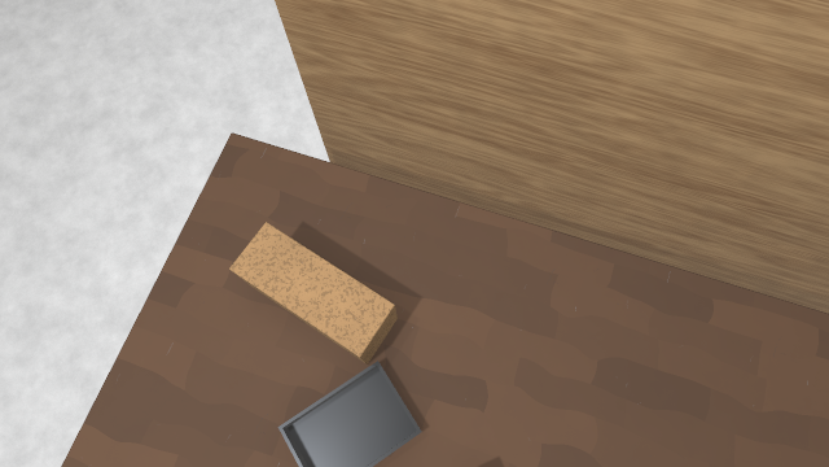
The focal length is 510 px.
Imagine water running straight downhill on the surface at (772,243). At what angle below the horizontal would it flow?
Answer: 90 deg
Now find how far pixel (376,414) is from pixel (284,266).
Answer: 20.0 cm
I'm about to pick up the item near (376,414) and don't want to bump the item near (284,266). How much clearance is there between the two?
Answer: 0.6 cm
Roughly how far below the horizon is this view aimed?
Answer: 71 deg
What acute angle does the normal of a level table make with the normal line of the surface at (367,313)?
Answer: 0 deg
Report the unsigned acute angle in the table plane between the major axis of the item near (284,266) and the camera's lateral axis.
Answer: 33 deg
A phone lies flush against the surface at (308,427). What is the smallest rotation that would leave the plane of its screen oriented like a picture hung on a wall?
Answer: 90 deg
